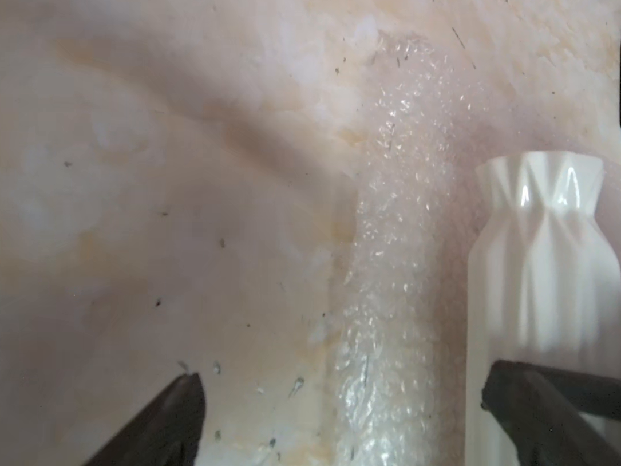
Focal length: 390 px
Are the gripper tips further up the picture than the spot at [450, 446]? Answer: yes
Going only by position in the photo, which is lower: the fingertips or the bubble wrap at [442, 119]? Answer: the fingertips
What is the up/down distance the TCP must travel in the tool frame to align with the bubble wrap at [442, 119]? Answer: up 1.8 cm
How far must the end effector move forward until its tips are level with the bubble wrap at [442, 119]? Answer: approximately 14.0 cm
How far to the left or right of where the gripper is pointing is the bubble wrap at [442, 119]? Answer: right 4.8 cm
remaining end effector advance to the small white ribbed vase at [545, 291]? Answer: approximately 4.4 cm
